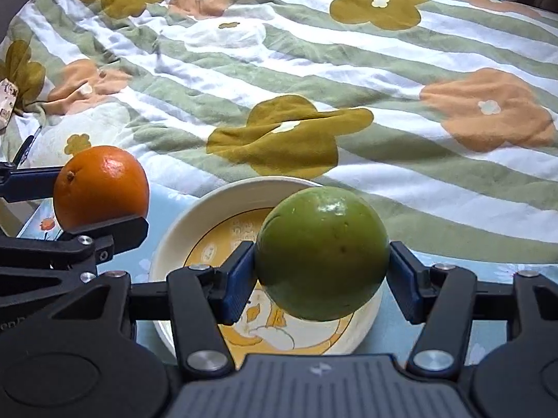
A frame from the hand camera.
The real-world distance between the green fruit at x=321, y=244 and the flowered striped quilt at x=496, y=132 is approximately 65.5 centimetres.
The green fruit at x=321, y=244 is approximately 4.4 centimetres in width.
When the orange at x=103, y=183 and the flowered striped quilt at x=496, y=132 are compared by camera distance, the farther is the flowered striped quilt.
